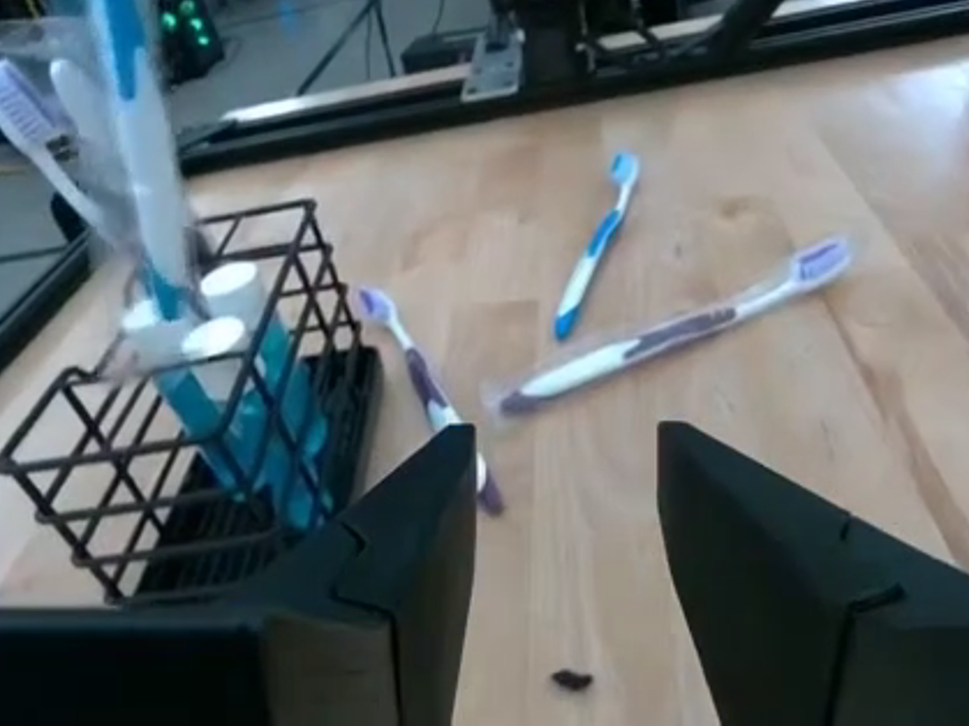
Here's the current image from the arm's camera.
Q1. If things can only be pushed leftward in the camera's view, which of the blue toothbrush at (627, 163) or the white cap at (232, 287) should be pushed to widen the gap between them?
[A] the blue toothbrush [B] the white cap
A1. B

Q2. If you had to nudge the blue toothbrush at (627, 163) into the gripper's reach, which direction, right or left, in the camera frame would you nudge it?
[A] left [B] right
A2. A

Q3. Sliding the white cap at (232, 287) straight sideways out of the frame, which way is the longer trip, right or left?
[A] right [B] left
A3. A

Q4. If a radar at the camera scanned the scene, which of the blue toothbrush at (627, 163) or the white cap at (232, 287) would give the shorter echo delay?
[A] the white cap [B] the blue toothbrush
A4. A

